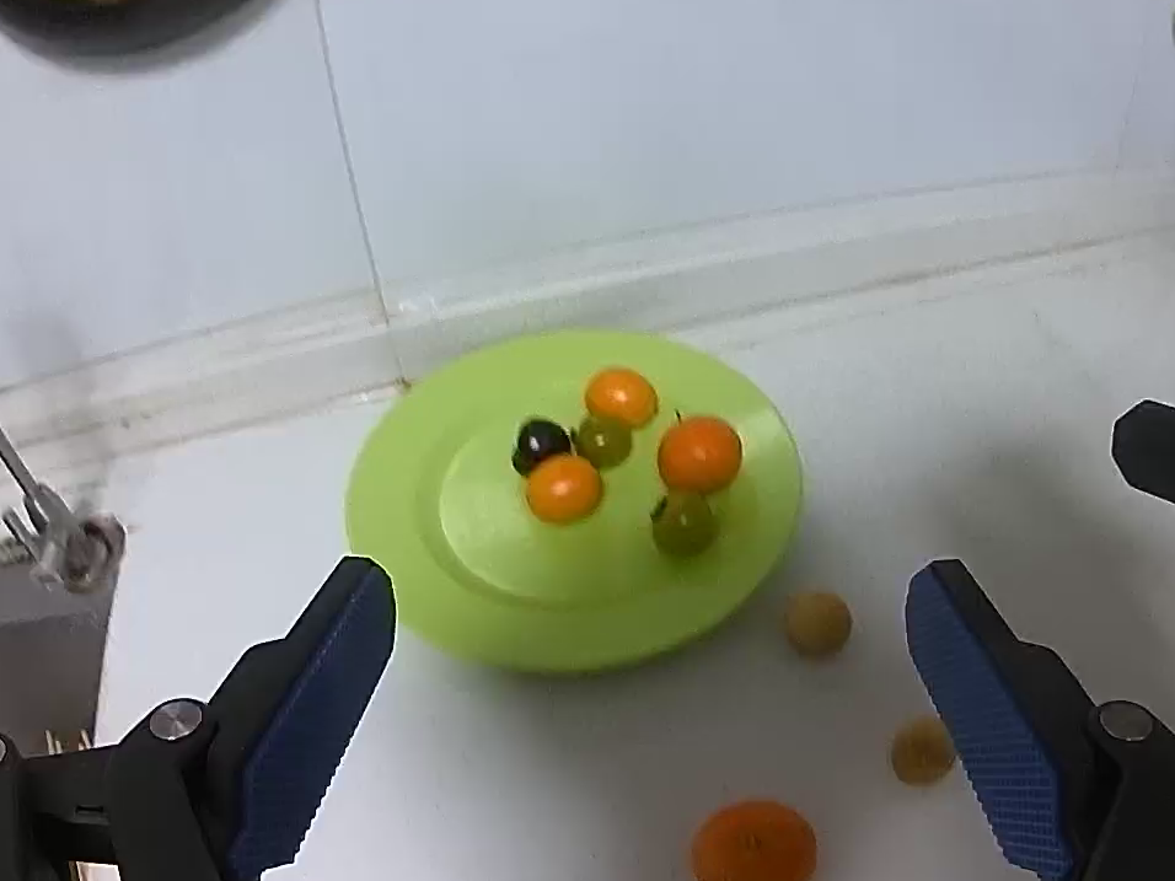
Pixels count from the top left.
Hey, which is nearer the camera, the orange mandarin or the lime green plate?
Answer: The orange mandarin
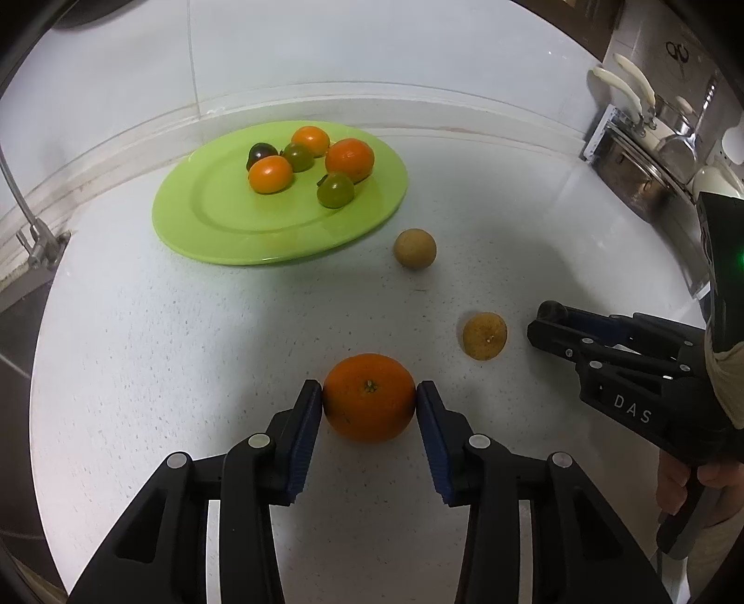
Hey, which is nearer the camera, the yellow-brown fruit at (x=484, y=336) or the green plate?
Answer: The yellow-brown fruit
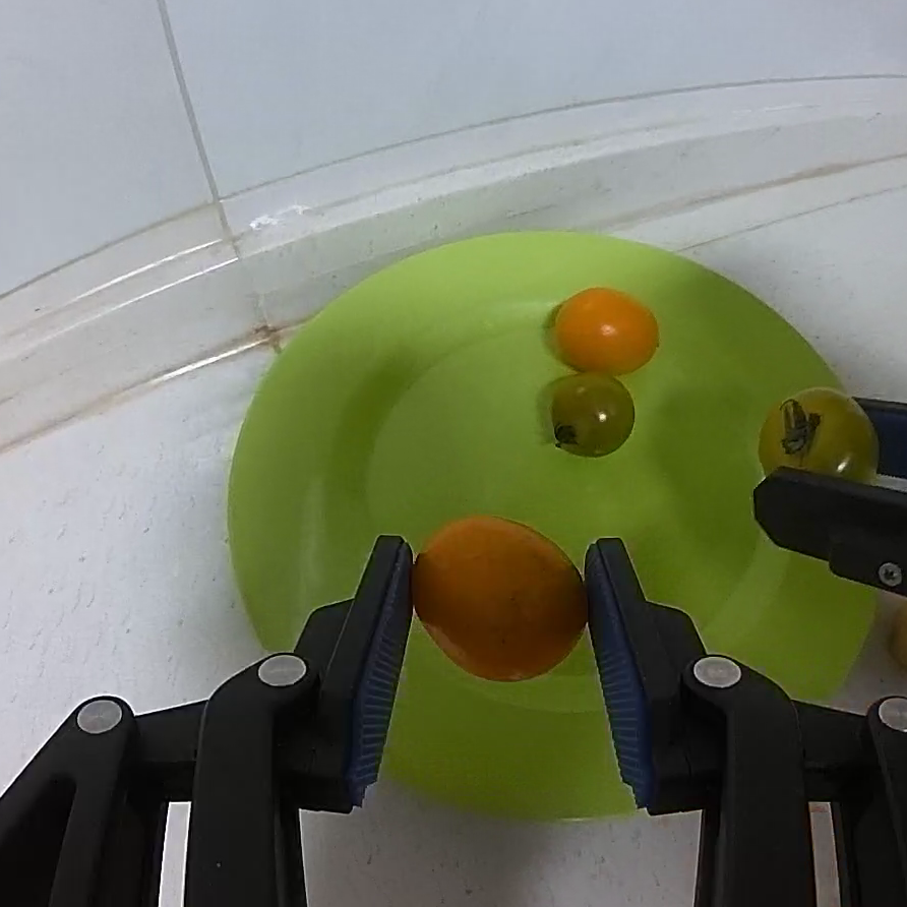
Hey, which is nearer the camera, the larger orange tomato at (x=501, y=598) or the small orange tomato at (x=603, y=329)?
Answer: The larger orange tomato
